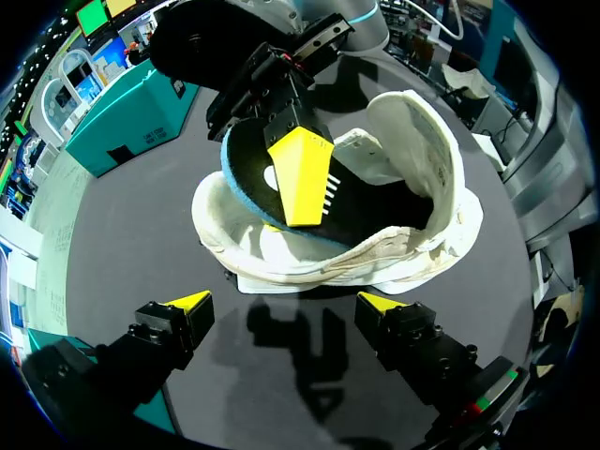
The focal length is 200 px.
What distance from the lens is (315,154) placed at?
0.078m

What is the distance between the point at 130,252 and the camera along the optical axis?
8.76 inches

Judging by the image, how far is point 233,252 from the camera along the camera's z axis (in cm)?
11.6

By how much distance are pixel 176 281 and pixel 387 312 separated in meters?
0.226

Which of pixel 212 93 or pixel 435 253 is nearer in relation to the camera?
pixel 435 253

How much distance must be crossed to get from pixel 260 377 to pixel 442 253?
21.0cm

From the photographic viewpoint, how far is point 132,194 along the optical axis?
0.267 meters

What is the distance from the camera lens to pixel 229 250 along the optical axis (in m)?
0.115

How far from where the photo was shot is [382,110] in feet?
0.273

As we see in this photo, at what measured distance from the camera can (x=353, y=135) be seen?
114 millimetres

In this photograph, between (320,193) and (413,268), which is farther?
(413,268)

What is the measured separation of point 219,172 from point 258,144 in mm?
40

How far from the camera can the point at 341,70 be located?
1.201 feet

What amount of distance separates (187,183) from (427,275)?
1.039ft

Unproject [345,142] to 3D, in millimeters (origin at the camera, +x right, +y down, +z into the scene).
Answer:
(34, -54, 120)

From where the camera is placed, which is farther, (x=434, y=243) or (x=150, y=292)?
(x=150, y=292)

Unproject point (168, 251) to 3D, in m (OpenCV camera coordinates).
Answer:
(-0.162, 0.035, 0.219)
